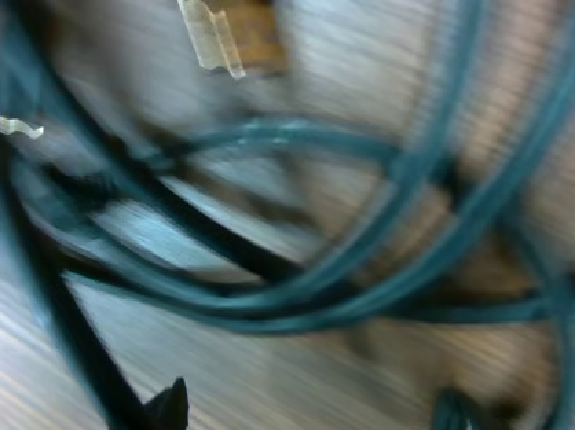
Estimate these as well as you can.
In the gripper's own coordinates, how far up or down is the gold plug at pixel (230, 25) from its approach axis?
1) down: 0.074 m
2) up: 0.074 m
2) up: 0.074 m
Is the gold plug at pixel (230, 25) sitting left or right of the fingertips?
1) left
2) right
1) left
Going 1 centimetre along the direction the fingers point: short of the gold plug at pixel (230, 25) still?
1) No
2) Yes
2) Yes
